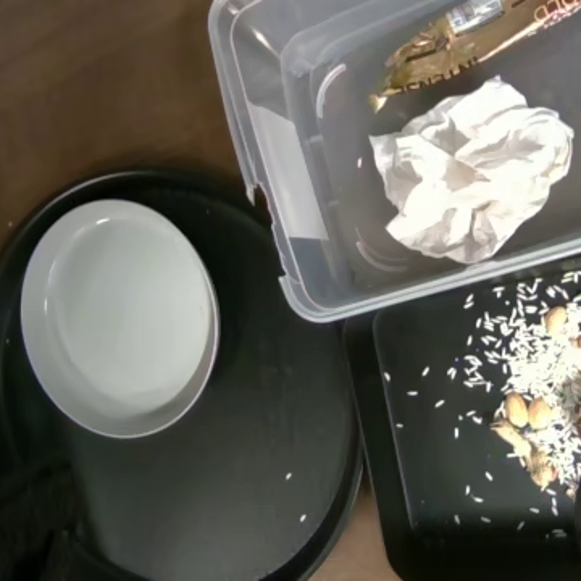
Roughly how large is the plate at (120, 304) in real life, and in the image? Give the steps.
True span ≈ 18.8 cm
Opposite edges: (120, 200), (120, 436)
Span in the image = 436 − 200 = 236 px
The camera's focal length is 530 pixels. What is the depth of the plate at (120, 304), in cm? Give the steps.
Distance from the camera = focal length × true span ÷ span in the image = 530 × 18.8 ÷ 236 = 42.2 cm
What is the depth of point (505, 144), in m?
0.291
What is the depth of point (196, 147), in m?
0.404
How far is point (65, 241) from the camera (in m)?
0.428
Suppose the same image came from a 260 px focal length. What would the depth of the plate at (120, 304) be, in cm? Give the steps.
Distance from the camera = focal length × true span ÷ span in the image = 260 × 18.8 ÷ 236 = 20.7 cm
